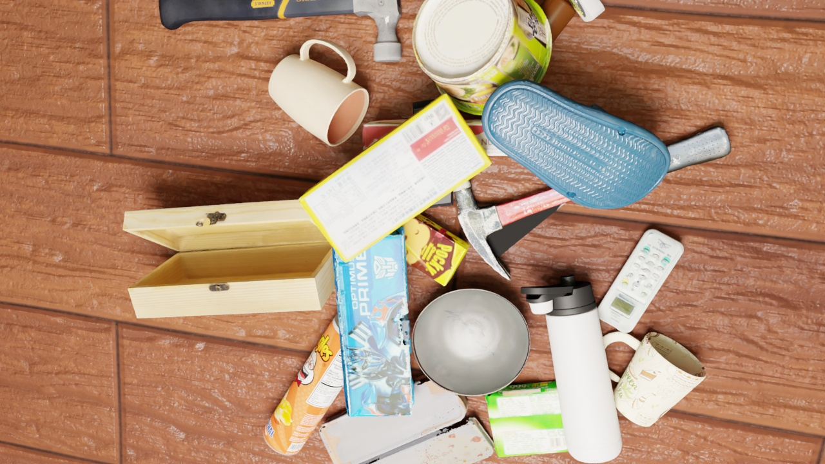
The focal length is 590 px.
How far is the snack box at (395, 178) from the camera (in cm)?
66.1
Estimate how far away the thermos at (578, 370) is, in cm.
74.0
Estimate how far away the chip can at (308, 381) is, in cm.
83.0
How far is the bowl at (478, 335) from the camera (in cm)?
77.9
